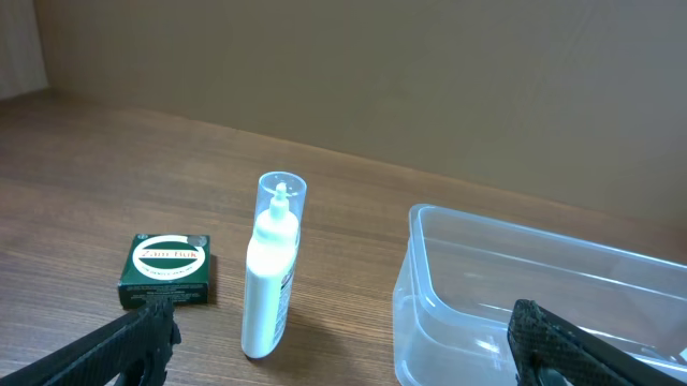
<question>depth check: the point at x=506, y=122 vs the point at x=214, y=241, which is farther</question>
<answer>The point at x=506, y=122 is the more distant one.</answer>
<question>Depth estimate for the point at x=568, y=25, please.</question>
<answer>Its depth is about 48.8 cm.</answer>
<question>Compute the depth of the point at x=660, y=308 in camera coordinates.</question>
<answer>Maybe 32.4 cm.</answer>
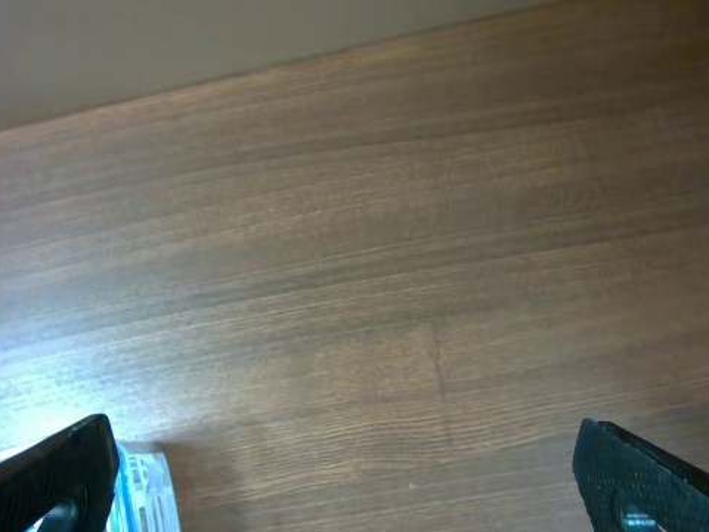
<question>depth check: the point at x=528, y=259 vs the point at x=65, y=118, which is farther</question>
<answer>The point at x=65, y=118 is the more distant one.</answer>
<question>Depth estimate for the point at x=643, y=144, please.</question>
<answer>Its depth is about 41.9 cm.</answer>
<question>Compute the depth of the point at x=539, y=365 in camera coordinates.</question>
<answer>Maybe 36.3 cm.</answer>
